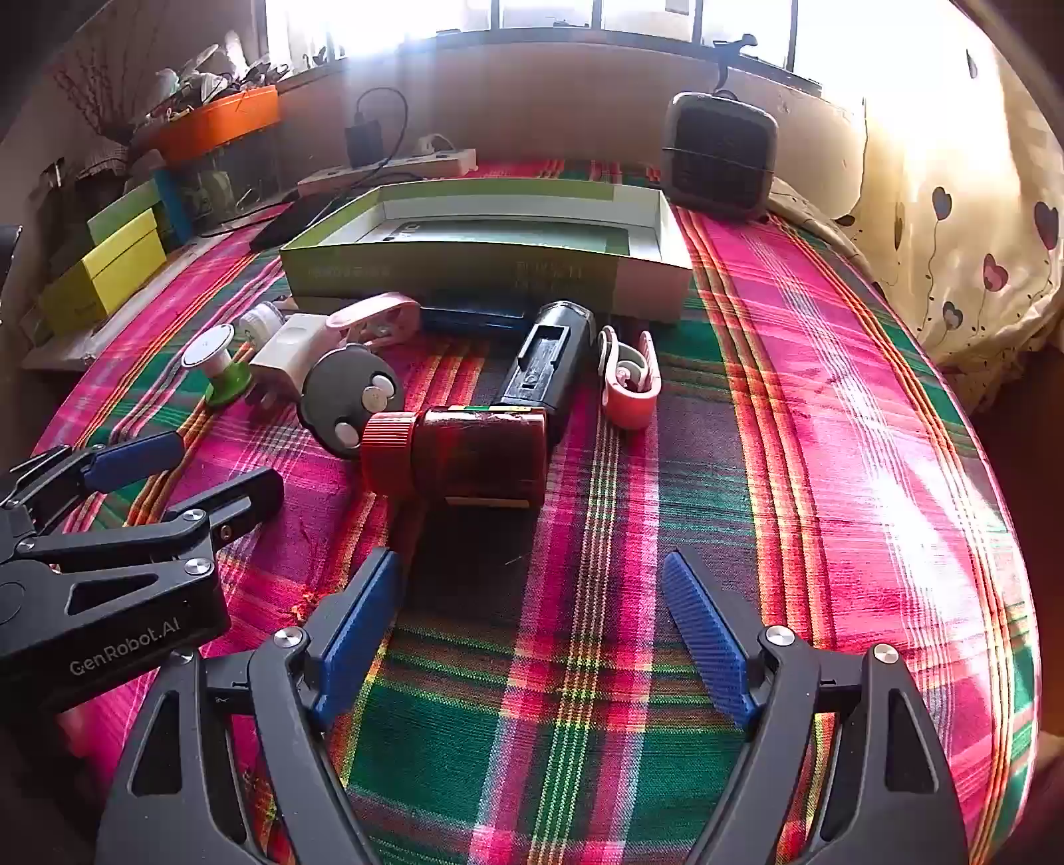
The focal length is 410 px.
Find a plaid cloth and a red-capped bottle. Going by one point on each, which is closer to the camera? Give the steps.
Plaid cloth: at (533, 713), depth: about 9.4 cm
Red-capped bottle: at (459, 454), depth: about 11.6 cm
Compare the depths: 9.4 < 11.6
Answer: plaid cloth
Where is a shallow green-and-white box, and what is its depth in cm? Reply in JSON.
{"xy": [626, 241], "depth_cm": 26.9}
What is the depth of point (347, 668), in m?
0.071
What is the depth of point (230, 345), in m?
0.206
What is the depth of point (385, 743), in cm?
8.6
